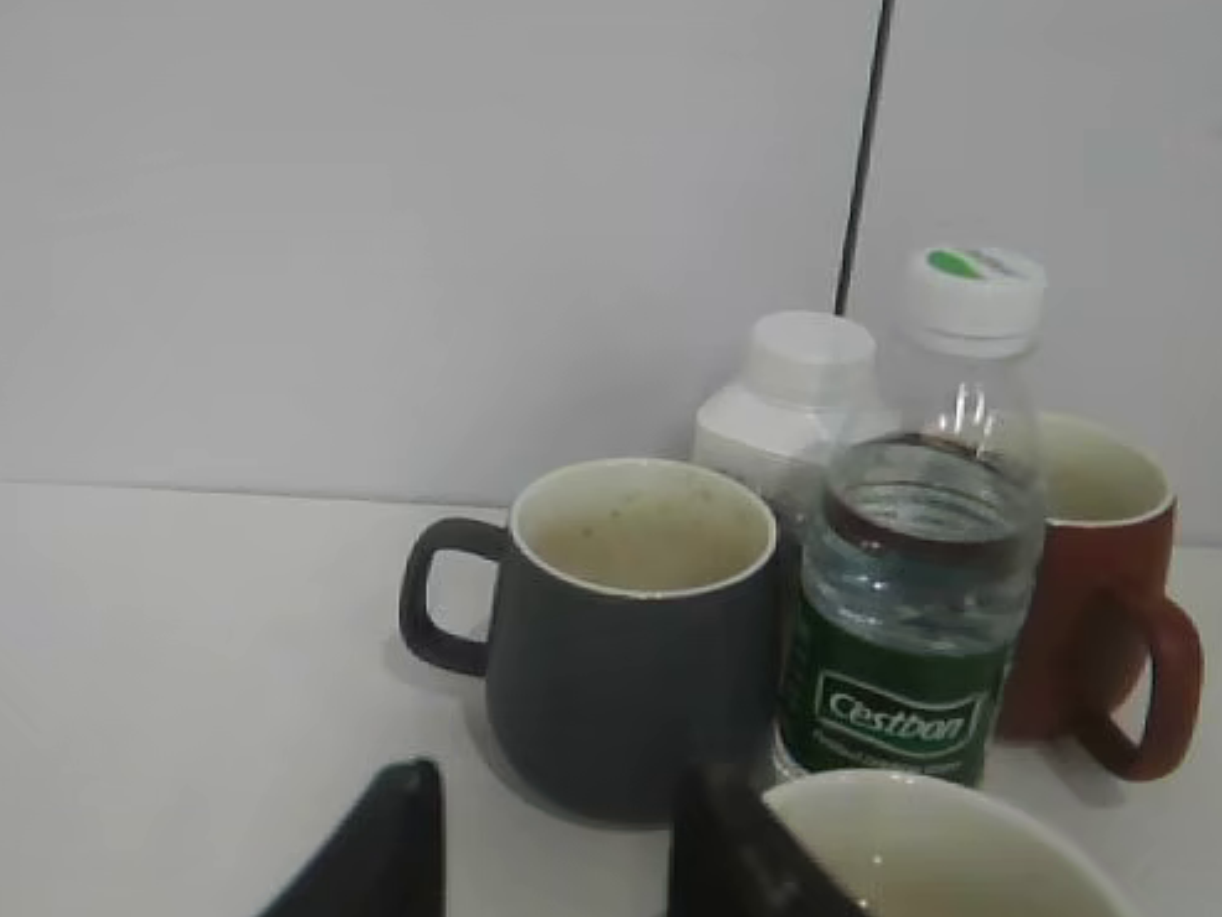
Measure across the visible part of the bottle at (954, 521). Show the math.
True size: about 5.5 cm
Endpoints: (824, 491), (1042, 542)
Size in the image = sqrt((1042 - 824)^2 + (542 - 491)^2) = 224 px
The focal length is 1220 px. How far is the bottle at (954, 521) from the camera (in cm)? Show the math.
Depth = focal length * true size / size in the image = 1220 * 5.5 / 224 = 30.0 cm
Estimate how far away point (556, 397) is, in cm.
50.7
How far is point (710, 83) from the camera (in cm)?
44.2
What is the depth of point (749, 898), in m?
0.09
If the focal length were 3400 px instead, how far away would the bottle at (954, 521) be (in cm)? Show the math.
Depth = focal length * true size / size in the image = 3400 * 5.5 / 224 = 83.5 cm
